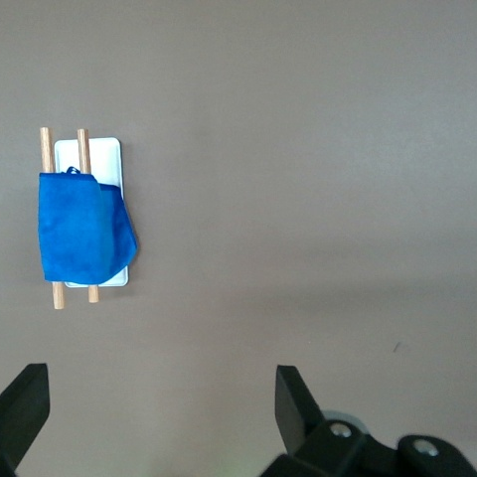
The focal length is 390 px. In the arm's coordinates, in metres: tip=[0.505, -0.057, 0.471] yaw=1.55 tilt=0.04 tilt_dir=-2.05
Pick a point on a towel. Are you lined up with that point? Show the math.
Towel: pixel (87, 240)
Where the gripper would land: (192, 260)
Gap right in the image ≈ -0.137 m
Gap up in the image ≈ 0.042 m
Image right, in the arm's axes = (cos(yaw), sin(yaw)) = (cos(1.55), sin(1.55)) = (0.021, 1.000)
Image up, in the arm's axes = (-sin(yaw), cos(yaw)) = (-1.000, 0.021)
Move = gap right × image right + gap up × image up = -0.137 × (0.021, 1.000) + 0.042 × (-1.000, 0.021) = (-0.045, -0.136) m
New position = tip + move = (0.505, -0.057) + (-0.045, -0.136) = (0.460, -0.193) m
Length of the move = √((-0.045)² + (-0.136)²) = 0.143 m
Lined up (within 0.02 m)? 0.143 ≥ 0.02, so no
